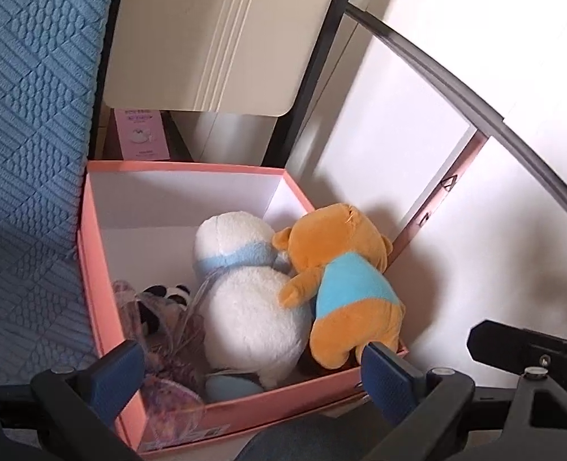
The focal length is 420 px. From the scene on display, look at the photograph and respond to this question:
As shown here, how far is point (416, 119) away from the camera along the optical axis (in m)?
0.63

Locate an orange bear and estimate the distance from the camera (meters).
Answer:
(345, 285), 0.423 meters

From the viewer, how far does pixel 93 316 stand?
454 mm

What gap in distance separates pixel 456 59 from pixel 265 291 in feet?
1.50

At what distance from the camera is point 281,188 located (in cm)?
68.1

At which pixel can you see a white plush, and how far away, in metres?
(249, 302), 0.459 metres

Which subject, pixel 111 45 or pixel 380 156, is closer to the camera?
pixel 111 45

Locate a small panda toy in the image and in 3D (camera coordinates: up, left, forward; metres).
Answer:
(172,294), at (-0.076, 0.133, 0.491)

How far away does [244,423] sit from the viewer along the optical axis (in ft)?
1.32

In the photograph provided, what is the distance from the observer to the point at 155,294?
48.3 centimetres

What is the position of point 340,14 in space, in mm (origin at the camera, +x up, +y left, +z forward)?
(336, -93, 590)

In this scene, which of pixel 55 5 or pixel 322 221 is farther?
pixel 322 221

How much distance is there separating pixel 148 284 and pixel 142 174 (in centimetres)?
16.0

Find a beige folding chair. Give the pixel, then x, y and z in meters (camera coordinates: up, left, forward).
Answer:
[232,7], at (0.298, 0.064, 0.503)

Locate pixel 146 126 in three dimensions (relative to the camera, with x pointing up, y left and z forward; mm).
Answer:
(344, 444, 1297)

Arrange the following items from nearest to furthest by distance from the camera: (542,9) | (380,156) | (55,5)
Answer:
1. (55,5)
2. (542,9)
3. (380,156)

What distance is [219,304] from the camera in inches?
18.52

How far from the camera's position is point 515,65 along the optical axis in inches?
19.55

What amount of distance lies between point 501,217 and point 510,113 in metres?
0.15

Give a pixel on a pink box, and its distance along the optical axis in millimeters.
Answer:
(283, 398), 391 millimeters

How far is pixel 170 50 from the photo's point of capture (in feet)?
1.65

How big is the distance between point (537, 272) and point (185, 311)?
457 mm
